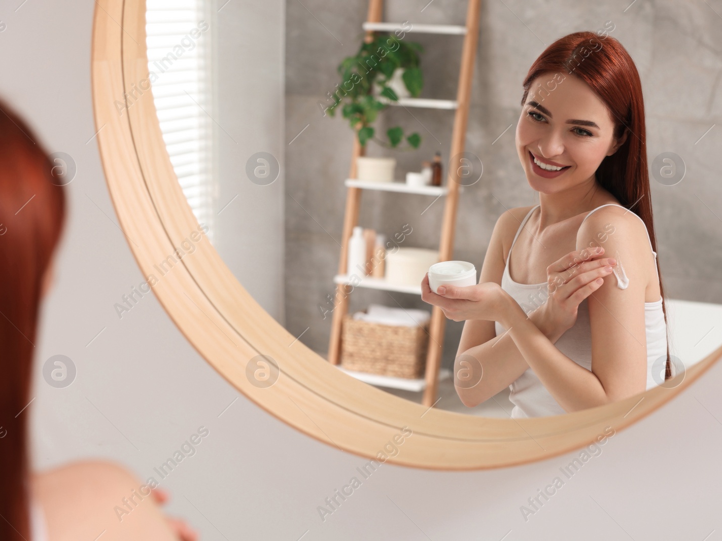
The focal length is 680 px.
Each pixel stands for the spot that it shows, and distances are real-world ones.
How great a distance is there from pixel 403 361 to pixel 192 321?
149 cm

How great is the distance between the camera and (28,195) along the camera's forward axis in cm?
61

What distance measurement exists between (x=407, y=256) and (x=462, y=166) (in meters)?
0.34

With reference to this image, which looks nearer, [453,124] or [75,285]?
[75,285]

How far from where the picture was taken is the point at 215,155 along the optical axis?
2.18 m

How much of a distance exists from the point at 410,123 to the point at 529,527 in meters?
1.76

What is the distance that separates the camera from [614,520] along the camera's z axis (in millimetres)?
606

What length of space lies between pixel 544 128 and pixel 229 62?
5.25 feet

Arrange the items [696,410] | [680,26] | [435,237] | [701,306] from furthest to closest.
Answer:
[435,237] → [680,26] → [701,306] → [696,410]

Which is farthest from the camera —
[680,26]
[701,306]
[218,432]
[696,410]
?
[680,26]

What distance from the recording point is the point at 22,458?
62cm

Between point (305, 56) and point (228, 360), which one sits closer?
point (228, 360)

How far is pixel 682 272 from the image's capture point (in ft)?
6.55

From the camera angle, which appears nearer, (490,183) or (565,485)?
(565,485)

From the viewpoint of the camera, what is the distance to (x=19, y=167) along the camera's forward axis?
68 cm

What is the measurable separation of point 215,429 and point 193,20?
1640mm

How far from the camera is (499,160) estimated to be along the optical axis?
214 cm

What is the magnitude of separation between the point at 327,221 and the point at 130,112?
1.67 m

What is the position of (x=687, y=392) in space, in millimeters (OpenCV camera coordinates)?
(272, 101, 566)

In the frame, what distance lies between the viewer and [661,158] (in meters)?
1.98

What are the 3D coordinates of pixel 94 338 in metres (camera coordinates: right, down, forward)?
(-0.29, 0.07, 0.75)

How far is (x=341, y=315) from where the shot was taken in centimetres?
227

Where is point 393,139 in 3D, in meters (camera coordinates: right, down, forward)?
(0.10, -0.42, 2.15)
